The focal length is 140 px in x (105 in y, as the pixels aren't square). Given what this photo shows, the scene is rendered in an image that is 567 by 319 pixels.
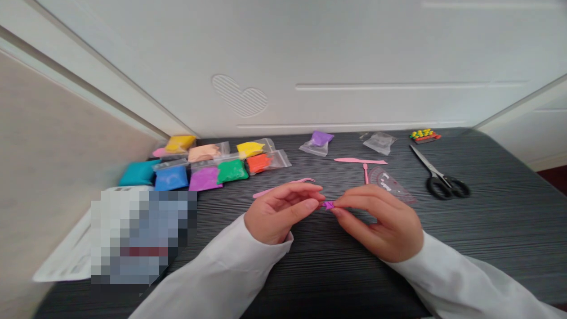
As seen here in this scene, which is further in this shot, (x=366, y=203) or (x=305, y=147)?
(x=305, y=147)

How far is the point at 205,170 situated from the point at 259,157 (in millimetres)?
107

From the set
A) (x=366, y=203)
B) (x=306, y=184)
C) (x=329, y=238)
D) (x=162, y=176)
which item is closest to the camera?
(x=366, y=203)

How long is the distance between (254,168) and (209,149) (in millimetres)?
115

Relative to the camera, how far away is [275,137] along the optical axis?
341 millimetres

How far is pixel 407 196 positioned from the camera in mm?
216

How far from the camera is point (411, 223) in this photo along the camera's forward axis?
104mm

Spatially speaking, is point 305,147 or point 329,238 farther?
point 305,147

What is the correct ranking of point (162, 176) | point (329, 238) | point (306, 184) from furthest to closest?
point (162, 176) → point (329, 238) → point (306, 184)

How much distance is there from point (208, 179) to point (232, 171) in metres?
0.049

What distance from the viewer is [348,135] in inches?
12.79

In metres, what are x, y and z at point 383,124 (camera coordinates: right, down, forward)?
(0.235, -0.111, 0.303)

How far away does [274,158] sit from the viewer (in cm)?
30.1

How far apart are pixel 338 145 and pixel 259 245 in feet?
0.897

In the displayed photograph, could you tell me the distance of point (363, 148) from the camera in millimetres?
293

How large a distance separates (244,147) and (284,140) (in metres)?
0.088

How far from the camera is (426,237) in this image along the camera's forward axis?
113 mm

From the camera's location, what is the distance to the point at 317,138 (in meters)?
0.309

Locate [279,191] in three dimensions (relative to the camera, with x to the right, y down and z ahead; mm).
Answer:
(-3, 47, 159)

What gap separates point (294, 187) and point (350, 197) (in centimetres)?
6.0

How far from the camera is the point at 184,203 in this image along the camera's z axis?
0.278 meters

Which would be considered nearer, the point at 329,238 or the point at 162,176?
the point at 329,238

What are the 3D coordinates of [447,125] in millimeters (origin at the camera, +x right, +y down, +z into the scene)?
(399, -112, 286)
